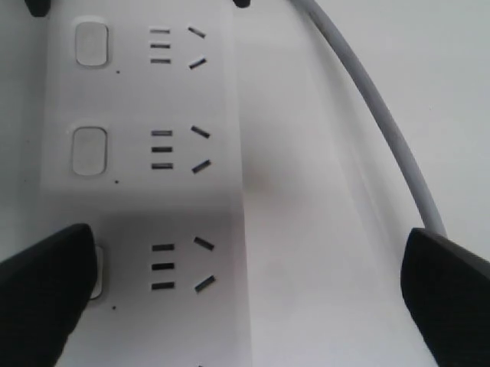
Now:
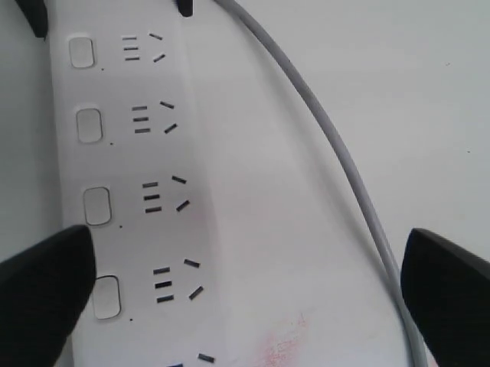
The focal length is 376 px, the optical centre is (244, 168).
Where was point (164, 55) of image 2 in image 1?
[204, 60]
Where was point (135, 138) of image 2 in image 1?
[151, 177]
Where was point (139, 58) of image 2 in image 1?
[170, 61]
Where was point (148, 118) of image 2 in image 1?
[172, 150]
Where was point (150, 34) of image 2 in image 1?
[189, 28]
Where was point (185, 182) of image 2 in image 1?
[212, 248]
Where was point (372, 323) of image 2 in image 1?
out of view
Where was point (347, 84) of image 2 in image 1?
[438, 117]
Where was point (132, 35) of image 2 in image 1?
[164, 27]
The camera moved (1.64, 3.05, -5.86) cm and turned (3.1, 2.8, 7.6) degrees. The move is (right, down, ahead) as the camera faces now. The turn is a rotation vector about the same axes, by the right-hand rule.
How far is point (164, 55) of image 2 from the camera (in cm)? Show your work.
Match in image 1: (204, 60)
Lens distortion: small
Without the rotation = (204, 60) rotated by (-3.1, -2.8, -7.6) degrees = (173, 88)
Disparity in y = 88 - 55 = 33 px
Pixels from centre = 88 - 168 = -80 px
Depth = (focal length × move down - pixels from centre × move ahead) / disparity = (376 × 3.05 - (-80) × (-5.86)) / 33 = (1146.8 - 468.8) / 33 = 678 / 33 = 20.5 cm
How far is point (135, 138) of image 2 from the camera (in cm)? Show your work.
Match in image 1: (151, 177)
Lens distortion: small
Without the rotation = (151, 177) rotated by (-3.1, -2.8, -7.6) degrees = (134, 211)
Disparity in y = 211 - 138 = 73 px
Pixels from centre = 211 - 168 = 43 px
Depth = (focal length × move down - pixels from centre × move ahead) / disparity = (376 × 3.05 - 43 × (-5.86)) / 73 = (1146.8 - (-251.98)) / 73 = 1398.78 / 73 = 19.2 cm
